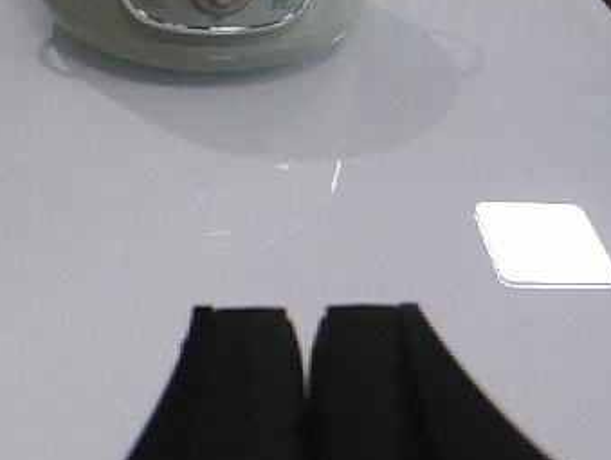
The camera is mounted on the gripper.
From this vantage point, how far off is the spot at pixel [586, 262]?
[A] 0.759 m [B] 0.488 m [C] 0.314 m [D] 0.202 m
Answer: [B]
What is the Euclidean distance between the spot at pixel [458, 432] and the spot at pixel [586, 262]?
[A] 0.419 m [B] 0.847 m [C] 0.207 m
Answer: [A]
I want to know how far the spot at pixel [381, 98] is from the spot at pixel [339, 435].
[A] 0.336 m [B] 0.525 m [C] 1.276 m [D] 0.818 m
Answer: [B]
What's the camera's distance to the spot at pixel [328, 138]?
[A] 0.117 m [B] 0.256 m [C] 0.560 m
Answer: [C]
